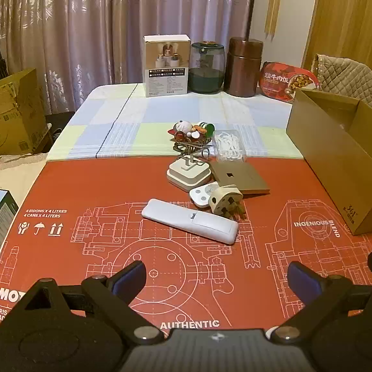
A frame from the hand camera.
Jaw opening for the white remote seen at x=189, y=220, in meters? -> 0.035 meters, roughly.
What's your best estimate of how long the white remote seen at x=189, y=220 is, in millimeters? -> 147 millimeters or so.
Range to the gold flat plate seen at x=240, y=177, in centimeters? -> It's 42.2 centimeters away.
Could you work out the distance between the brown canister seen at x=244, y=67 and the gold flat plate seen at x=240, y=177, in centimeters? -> Looks like 45.0 centimeters.
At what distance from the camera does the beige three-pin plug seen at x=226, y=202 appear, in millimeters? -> It's 361 millimeters away.
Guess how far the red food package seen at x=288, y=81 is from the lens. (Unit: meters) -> Looks like 0.700 meters.
